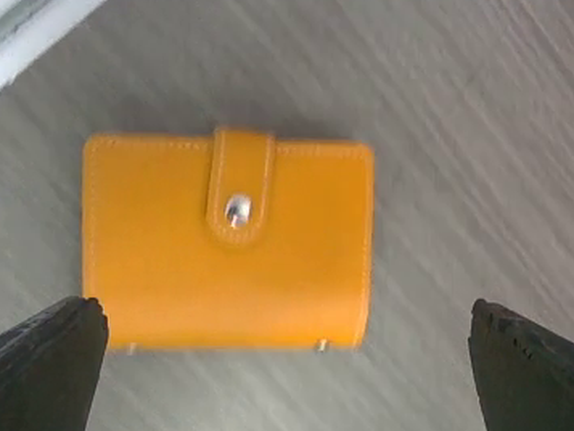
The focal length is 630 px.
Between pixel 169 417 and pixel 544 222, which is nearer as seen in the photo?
pixel 169 417

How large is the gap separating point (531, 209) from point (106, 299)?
18.0 cm

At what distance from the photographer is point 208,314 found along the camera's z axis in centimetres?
22.2

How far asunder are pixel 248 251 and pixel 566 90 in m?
0.159

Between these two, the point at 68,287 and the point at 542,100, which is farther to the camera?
the point at 542,100

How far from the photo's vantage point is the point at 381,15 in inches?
9.94

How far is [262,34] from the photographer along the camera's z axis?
243mm

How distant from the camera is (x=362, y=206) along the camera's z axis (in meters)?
0.231

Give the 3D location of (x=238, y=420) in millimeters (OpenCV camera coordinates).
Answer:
(-19, 82, 250)

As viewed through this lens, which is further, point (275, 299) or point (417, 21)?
point (417, 21)

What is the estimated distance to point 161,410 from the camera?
24.3cm

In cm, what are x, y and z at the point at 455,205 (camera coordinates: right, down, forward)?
(7.1, -0.4, 26.5)

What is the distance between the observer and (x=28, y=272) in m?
0.229

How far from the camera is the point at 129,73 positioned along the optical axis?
23.3cm

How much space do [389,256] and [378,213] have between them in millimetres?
19

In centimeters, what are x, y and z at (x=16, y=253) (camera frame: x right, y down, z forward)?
(-9.7, 1.4, 22.8)

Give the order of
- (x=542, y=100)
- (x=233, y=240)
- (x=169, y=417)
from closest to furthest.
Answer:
(x=233, y=240), (x=169, y=417), (x=542, y=100)

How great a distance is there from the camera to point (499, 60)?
265 millimetres

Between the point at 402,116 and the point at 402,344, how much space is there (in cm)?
9.5

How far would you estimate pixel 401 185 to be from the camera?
25.9cm

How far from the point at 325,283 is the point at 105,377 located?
9.1 cm

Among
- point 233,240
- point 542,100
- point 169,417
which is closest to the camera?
point 233,240
